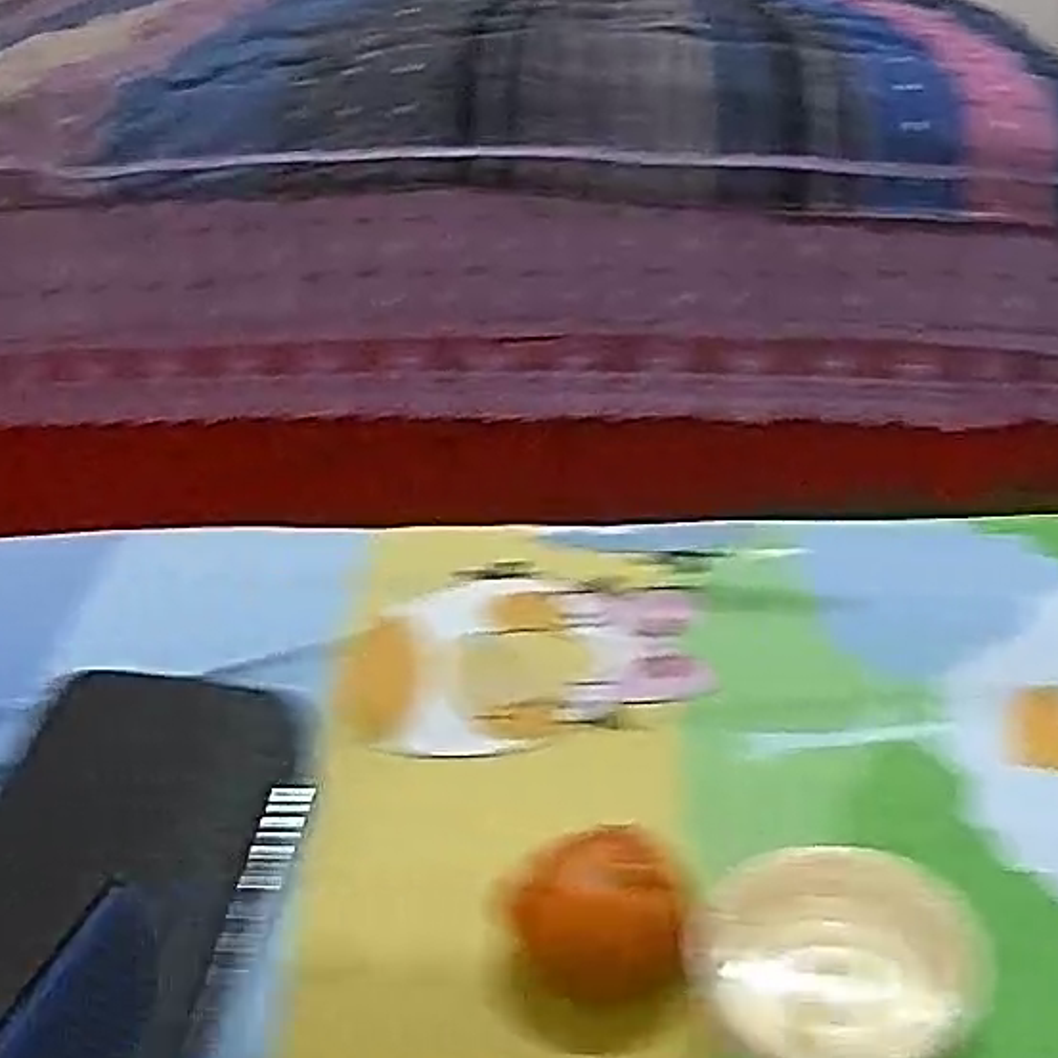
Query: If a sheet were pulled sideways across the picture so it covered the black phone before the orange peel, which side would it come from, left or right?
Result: left
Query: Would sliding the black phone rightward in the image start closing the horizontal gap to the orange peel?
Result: yes
